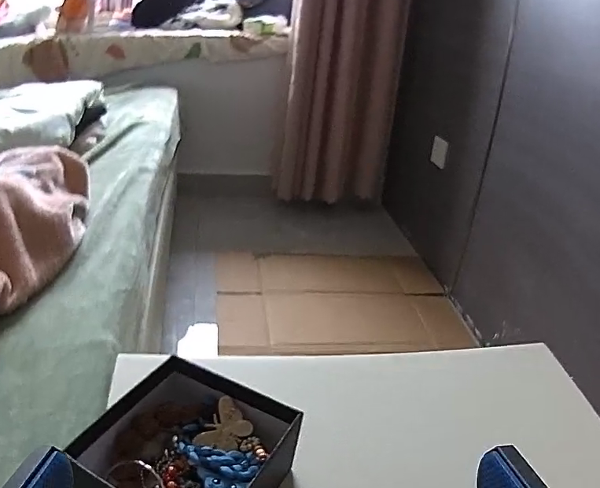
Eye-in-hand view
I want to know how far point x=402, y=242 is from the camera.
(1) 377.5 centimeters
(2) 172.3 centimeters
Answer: 2
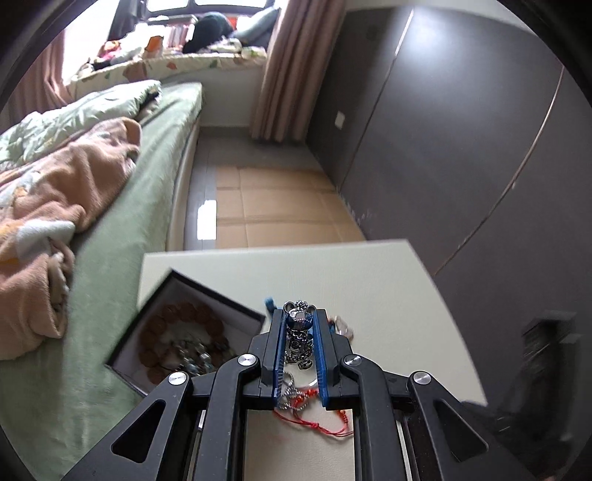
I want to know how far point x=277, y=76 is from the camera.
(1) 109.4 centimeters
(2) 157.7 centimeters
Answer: 1
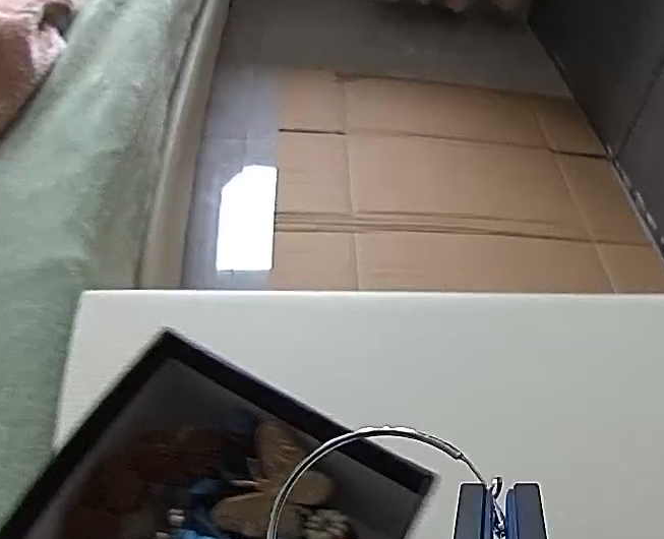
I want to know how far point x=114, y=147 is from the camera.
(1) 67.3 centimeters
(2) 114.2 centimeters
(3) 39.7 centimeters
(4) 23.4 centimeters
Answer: 3
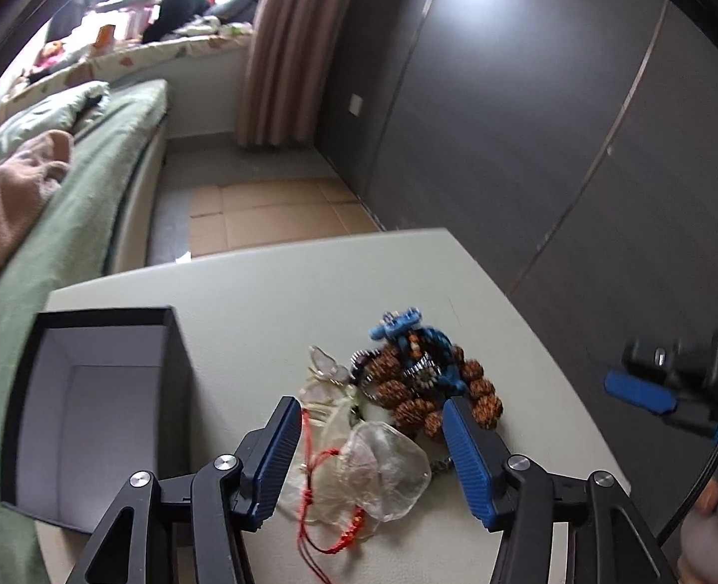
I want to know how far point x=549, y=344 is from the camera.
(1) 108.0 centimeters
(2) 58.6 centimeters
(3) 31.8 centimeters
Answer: 2
